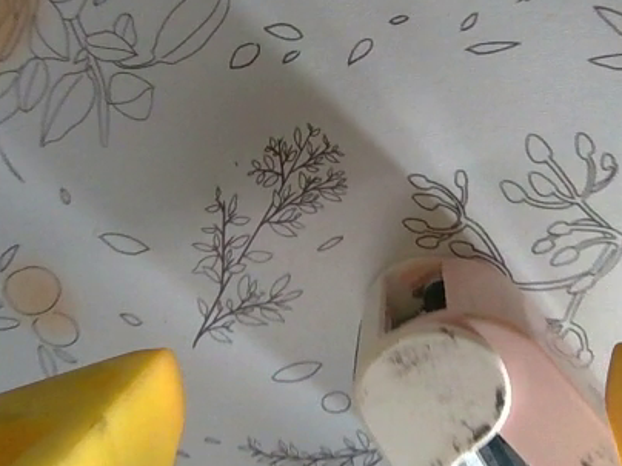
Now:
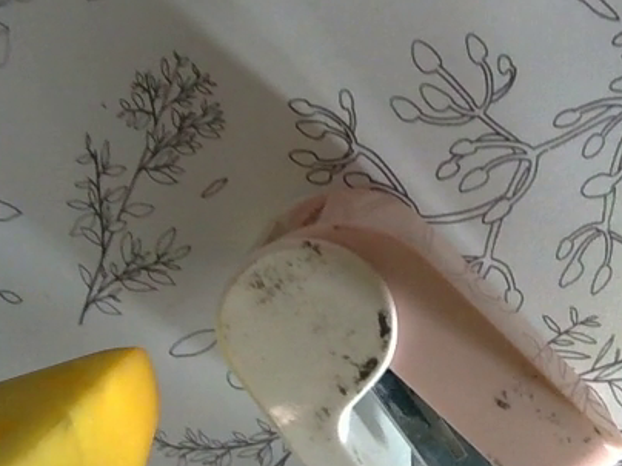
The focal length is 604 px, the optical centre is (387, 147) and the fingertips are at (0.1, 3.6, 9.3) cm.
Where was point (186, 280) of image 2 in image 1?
[295, 318]
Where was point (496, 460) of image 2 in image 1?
out of view
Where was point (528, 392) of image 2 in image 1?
[611, 459]
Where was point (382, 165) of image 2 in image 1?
[485, 237]
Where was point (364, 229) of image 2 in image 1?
[490, 319]
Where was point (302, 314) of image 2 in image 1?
[431, 386]
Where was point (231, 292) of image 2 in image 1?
[373, 364]
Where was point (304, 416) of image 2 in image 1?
[420, 464]
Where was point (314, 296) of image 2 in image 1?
[444, 372]
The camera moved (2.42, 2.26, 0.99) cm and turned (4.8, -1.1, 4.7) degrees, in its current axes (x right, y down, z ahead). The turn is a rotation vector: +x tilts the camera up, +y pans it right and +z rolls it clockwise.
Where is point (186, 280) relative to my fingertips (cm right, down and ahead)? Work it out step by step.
In image 1: (295, 318)
Lens distortion: small
Without the rotation = (295, 318) rotated by (-4.8, 1.1, -4.7) degrees = (321, 380)
Disparity in x = 321 - 186 = 135 px
Pixels from centre = 321 - 387 = -66 px
Depth = (focal length * move right - pixels from centre * move ahead) / disparity = (604 * 2.42 - (-66) * 0.99) / 135 = (1461.68 - (-65.34)) / 135 = 1527.02 / 135 = 11.3 cm
Right of the camera = (x - centre x) * depth / focal length = (186 - 387) * 11.3 / 604 = -3.8 cm
Down from the camera = (y - centre y) * depth / focal length = (280 - 147) * 11.3 / 604 = 2.5 cm
From the fingertips = (right, down, depth) - fingertips = (-3.8, 2.5, 11.3) - (0.1, 3.6, 9.3) = (-3.9, -1.1, 2.0) cm
Between the fingers? no
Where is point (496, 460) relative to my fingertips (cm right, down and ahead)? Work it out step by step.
In image 1: out of view, so can't triangulate
Estimated depth ~ 8.9 cm
Right of the camera = (x - centre x) * depth / focal length = (496 - 387) * 8.9 / 604 = 1.6 cm
Down from the camera = (y - centre y) * depth / focal length = (460 - 147) * 8.9 / 604 = 4.6 cm
From the fingertips = (right, down, depth) - fingertips = (1.6, 4.6, 8.9) - (0.1, 3.6, 9.3) = (1.5, 1.0, -0.4) cm
Between the fingers? yes
